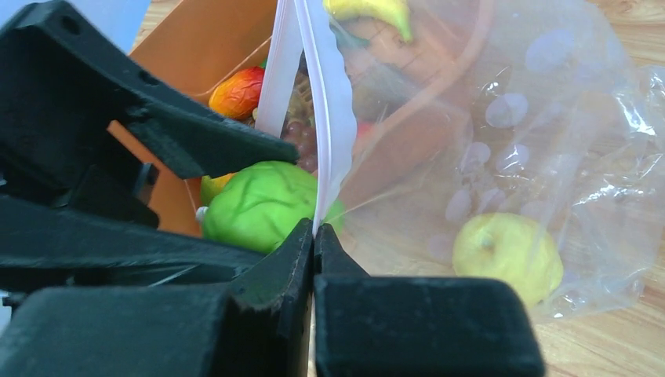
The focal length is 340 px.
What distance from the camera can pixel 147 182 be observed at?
184 mm

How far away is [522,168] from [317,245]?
11.33 inches

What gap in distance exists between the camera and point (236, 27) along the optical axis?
40.9cm

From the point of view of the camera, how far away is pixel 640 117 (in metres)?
0.298

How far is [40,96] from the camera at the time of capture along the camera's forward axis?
0.128 meters

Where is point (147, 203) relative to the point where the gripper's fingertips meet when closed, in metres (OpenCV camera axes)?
(-0.093, -0.009, 0.032)

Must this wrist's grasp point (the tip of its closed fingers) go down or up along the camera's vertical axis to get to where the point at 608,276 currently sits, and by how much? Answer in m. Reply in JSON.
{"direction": "down", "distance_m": 0.058}

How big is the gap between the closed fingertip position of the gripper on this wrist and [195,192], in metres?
0.317

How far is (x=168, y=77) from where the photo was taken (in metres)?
0.423

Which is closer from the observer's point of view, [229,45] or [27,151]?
[27,151]

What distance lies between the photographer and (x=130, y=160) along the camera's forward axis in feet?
0.579

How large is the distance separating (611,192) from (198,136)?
1.119ft

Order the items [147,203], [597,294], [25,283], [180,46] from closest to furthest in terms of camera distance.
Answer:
[25,283]
[147,203]
[597,294]
[180,46]

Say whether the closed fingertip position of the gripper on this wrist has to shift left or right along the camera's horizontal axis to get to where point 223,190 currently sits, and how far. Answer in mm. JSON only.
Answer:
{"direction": "left", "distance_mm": 45}

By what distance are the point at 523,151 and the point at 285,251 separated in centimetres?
30.2

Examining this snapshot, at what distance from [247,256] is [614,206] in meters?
0.324

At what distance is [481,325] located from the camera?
0.031 m

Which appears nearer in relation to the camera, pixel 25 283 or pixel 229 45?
pixel 25 283

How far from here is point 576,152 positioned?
31.2 cm

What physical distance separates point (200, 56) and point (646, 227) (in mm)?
492

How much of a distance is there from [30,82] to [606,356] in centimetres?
42.0

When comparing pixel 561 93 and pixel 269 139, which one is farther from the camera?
pixel 561 93

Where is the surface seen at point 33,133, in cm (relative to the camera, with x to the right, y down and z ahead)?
(-11.0, -2.0, 12.4)

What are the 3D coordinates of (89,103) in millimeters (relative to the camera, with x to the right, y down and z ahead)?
(-106, -37, 147)

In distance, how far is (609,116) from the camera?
308 millimetres

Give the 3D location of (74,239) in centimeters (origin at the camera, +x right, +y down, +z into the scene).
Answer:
(-8.2, 1.7, 10.8)

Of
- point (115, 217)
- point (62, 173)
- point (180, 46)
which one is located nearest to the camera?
point (62, 173)
